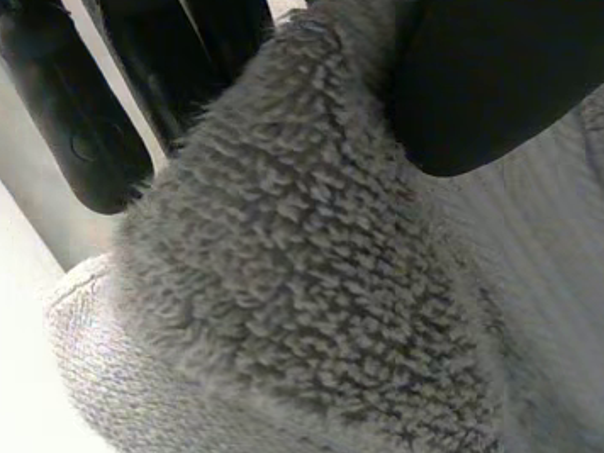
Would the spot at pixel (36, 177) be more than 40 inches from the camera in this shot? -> no
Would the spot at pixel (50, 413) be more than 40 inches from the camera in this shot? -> no
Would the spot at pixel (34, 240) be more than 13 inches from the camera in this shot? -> yes
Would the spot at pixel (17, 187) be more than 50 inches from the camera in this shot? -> no
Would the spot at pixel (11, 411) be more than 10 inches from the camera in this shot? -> yes
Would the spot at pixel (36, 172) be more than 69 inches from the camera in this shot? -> no
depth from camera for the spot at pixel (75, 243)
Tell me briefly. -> Roughly 29.6 inches from the viewpoint.
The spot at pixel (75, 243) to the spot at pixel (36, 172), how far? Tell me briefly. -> Straight line: 4.6 inches.
